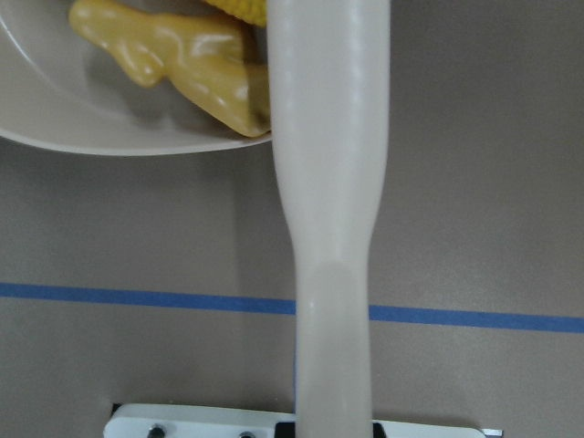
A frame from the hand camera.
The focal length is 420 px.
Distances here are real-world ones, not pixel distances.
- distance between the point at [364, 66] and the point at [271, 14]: 3.5cm
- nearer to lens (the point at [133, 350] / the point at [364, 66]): the point at [364, 66]
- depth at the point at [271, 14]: 13.4cm
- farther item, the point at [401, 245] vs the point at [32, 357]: the point at [32, 357]
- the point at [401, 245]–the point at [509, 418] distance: 13.9cm
